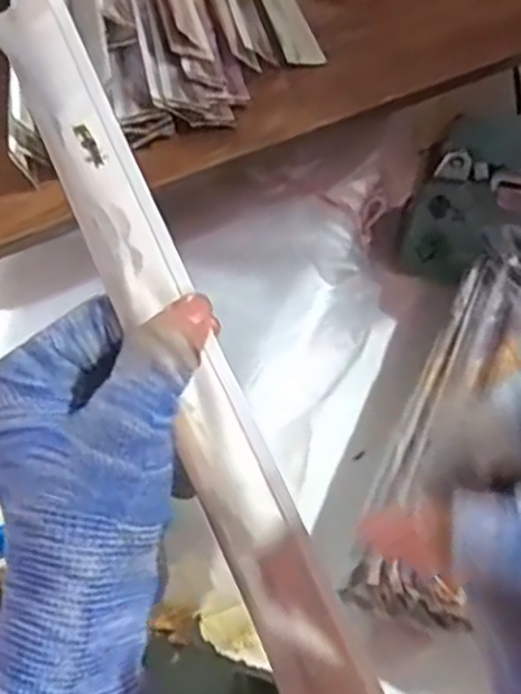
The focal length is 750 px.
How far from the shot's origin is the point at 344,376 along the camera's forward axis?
1.687 ft

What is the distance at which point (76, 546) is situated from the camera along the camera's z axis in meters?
0.216

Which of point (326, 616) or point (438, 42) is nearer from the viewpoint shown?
point (326, 616)

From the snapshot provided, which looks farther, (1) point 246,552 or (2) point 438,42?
(2) point 438,42

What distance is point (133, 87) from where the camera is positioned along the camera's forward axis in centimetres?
47.7

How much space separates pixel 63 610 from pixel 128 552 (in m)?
0.024

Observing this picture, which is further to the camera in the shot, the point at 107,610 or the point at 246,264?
the point at 246,264

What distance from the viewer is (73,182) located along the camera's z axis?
25.8 centimetres

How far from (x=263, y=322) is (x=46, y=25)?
257mm

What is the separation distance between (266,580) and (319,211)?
0.369 meters

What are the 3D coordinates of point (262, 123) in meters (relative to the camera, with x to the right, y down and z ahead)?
(0.001, -0.146, 0.489)

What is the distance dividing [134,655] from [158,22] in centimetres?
42.1

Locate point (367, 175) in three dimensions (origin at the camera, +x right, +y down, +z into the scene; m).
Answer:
(0.085, -0.136, 0.592)

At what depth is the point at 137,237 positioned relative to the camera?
0.839 ft

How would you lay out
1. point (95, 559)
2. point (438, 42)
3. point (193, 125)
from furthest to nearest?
point (438, 42) → point (193, 125) → point (95, 559)

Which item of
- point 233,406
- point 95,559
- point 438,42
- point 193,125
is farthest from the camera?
point 438,42

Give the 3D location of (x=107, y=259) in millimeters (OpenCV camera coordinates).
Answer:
(-51, -29, 251)

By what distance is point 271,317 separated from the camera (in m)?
0.501

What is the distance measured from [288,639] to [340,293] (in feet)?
1.045

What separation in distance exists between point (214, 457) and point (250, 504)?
1.9cm

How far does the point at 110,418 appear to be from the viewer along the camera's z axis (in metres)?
0.220

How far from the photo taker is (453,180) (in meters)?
0.549

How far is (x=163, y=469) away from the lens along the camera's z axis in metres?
0.227
